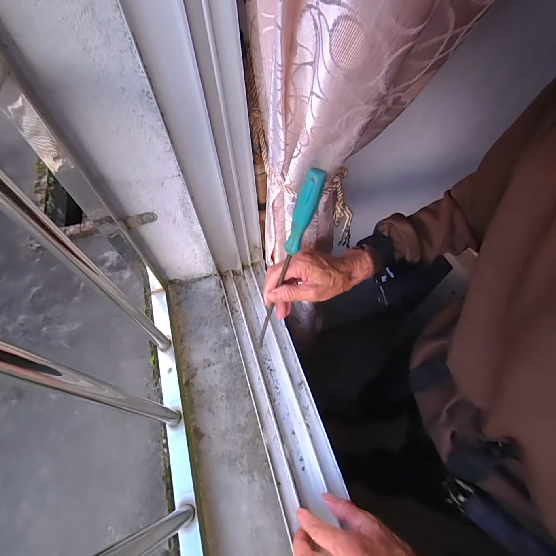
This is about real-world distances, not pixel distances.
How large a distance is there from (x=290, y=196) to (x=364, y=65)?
0.199 meters

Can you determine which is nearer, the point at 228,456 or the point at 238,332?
the point at 228,456

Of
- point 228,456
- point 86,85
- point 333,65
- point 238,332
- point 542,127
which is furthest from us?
point 238,332

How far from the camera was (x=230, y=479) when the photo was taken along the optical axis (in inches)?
15.44

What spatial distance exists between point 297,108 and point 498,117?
59.2 cm

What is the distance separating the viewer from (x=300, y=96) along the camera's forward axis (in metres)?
0.222

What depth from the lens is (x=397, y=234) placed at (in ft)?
1.277

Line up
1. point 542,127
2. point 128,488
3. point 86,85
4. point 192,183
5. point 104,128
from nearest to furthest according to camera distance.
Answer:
1. point 542,127
2. point 86,85
3. point 104,128
4. point 192,183
5. point 128,488

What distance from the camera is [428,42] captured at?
161mm

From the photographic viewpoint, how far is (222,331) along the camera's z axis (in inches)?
19.91

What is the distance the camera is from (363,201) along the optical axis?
0.700 metres

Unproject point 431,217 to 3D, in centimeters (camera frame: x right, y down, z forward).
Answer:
(21.6, -8.4, 39.6)

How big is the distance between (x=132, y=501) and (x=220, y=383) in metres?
2.068

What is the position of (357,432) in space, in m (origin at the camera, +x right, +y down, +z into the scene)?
(0.313, 0.605, 1.109)

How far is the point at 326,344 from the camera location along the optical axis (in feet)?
4.189

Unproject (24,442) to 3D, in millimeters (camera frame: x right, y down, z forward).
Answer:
(-1828, 1181, 2037)

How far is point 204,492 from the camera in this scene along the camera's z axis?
387 mm

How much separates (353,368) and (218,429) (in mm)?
952

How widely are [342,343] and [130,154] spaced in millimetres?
1138

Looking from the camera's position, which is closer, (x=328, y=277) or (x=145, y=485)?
(x=328, y=277)

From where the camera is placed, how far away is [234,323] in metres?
0.495

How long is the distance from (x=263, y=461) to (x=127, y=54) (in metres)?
0.491
